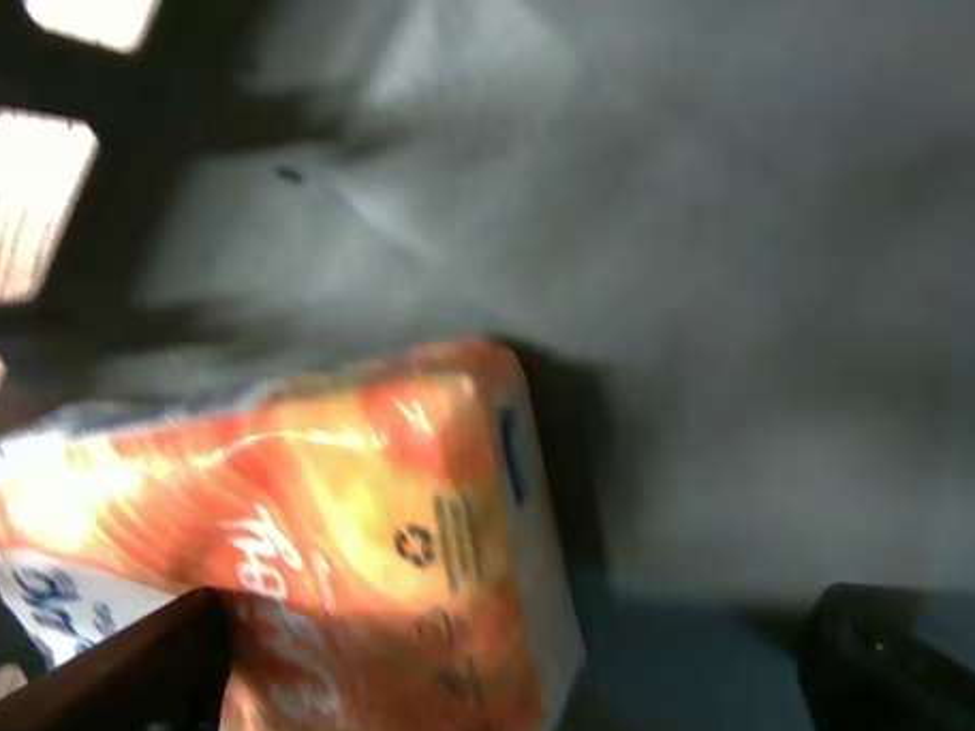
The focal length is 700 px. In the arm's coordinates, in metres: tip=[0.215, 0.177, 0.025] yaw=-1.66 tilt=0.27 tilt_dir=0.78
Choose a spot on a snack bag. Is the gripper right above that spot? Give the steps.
Snack bag: at (343, 501)
Where the gripper would land: (504, 631)
Error right in the picture ≈ -0.015 m
Error up in the picture ≈ 0.025 m
Picture right, in the arm's axes = (cos(yaw), sin(yaw)) = (cos(-1.66), sin(-1.66)) = (-0.089, -0.996)
Picture up, in the arm's axes = (-sin(yaw), cos(yaw)) = (0.996, -0.089)
Move = error right × picture right + error up × picture up = -0.015 × (-0.089, -0.996) + 0.025 × (0.996, -0.089) = (0.026, 0.013) m
Target = tip + move = (0.215, 0.177) + (0.026, 0.013) = (0.241, 0.190) m
Length of the move = √(0.026² + 0.013²) = 0.029 m
Lined up (within 0.02 m)? 0.029 ≥ 0.02, so no
